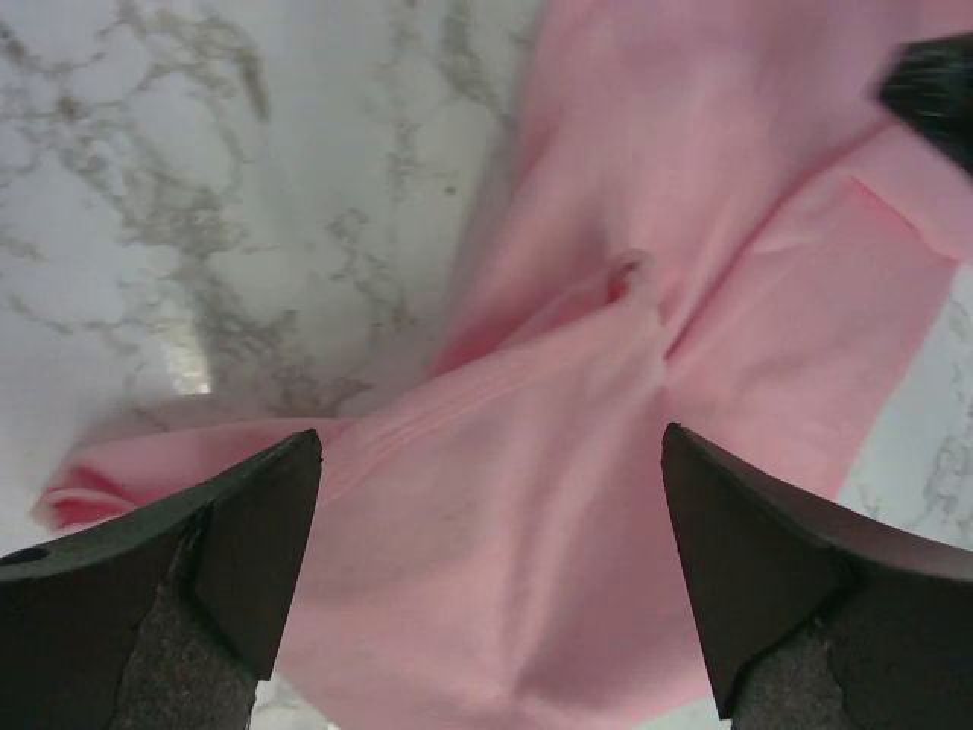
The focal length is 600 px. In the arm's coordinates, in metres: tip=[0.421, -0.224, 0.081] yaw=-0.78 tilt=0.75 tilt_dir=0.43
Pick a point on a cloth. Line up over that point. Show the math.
Cloth: at (724, 251)
Where the gripper would land: (450, 404)
Offset right in the picture ~ 0.117 m
Offset up in the picture ~ 0.045 m
Picture right, in the arm's axes = (cos(yaw), sin(yaw)) = (cos(-0.78), sin(-0.78)) = (0.711, -0.703)
Picture up, in the arm's axes = (-sin(yaw), cos(yaw)) = (0.703, 0.711)
Move = offset right * picture right + offset up * picture up = 0.117 * (0.711, -0.703) + 0.045 * (0.703, 0.711) = (0.115, -0.050) m
Goal = tip + move = (0.421, -0.224) + (0.115, -0.050) = (0.536, -0.274) m
Length of the move = sqrt(0.115**2 + (-0.050)**2) = 0.125 m
Lined up before moving (within 0.02 m)? 0.125 >= 0.02, so no
